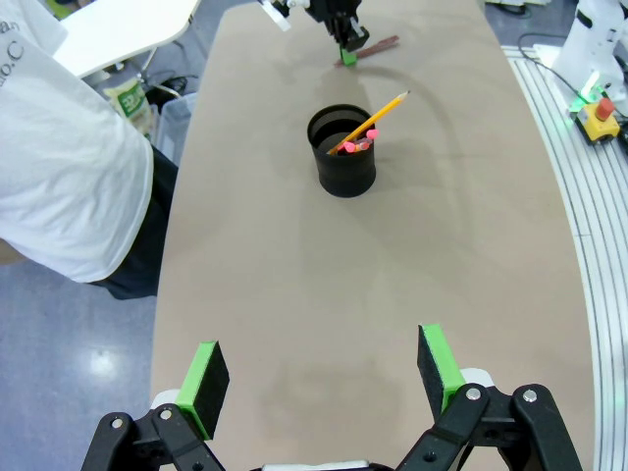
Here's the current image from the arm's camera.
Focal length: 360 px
What's the camera's distance to the yellow pencil seen at (x=378, y=115)?
A. 15.0 inches
B. 9.5 inches
A
What's the camera's distance to the spot at pixel (x=78, y=296)?
A. 119.4 inches
B. 64.5 inches
B
What's the camera's distance to the spot at pixel (x=38, y=172)?
A. 17.5 inches
B. 30.5 inches
C. 53.3 inches
A
What's the camera's distance to the spot at pixel (x=267, y=249)?
A. 47.2 inches
B. 30.0 inches
C. 19.1 inches
D. 74.3 inches
C
What's the camera's distance to the spot at pixel (x=608, y=128)?
A. 21.3 inches
B. 11.9 inches
C. 69.0 inches
D. 38.4 inches
A
What's the camera's distance to the spot at pixel (x=353, y=288)?
A. 17.6 inches
B. 28.2 inches
A
How far from the camera would you say the spot at pixel (x=79, y=270) is?
A. 37.0 inches
B. 55.6 inches
C. 83.5 inches
D. 24.6 inches
D
How far is the spot at pixel (x=238, y=18) from where the picture was taken?
A. 18.7 inches
B. 27.9 inches
B
